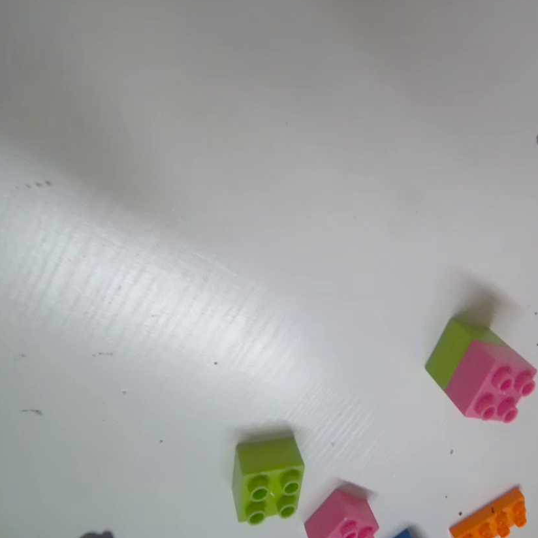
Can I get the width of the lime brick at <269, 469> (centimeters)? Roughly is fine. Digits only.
3

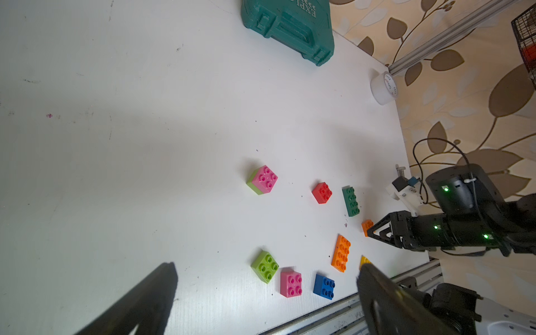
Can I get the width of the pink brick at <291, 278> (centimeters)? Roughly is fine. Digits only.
4

